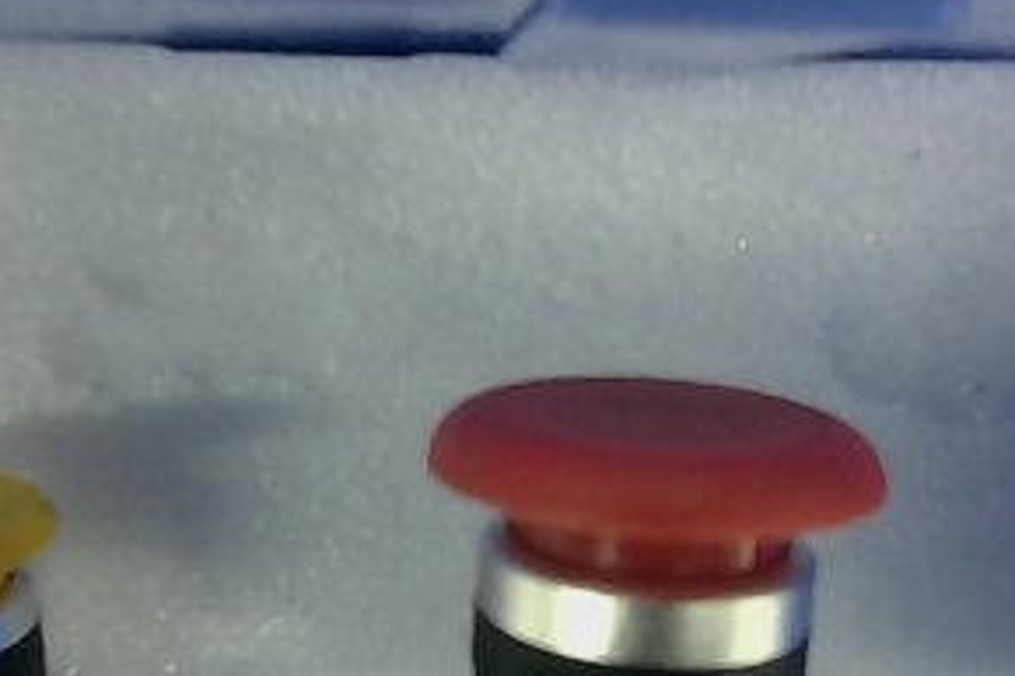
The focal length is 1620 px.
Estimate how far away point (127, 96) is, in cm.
22.0
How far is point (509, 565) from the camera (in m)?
0.145
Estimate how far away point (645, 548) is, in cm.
14.2
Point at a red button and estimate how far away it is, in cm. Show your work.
Position in the image: (631, 481)
Endpoints: (449, 485), (883, 485)
Span in the image = 883 - 449 = 434 px
Real span ~ 3.9 cm
Depth = focal length * real span / span in the image = 1620 * 3.9 / 434 = 14.6 cm
